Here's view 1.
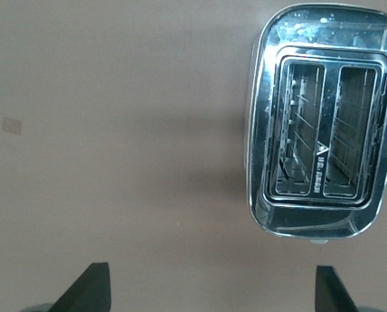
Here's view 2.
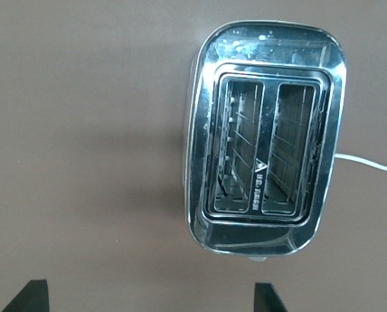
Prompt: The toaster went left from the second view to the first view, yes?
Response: no

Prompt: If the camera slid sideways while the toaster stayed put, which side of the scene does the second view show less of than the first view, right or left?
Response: left

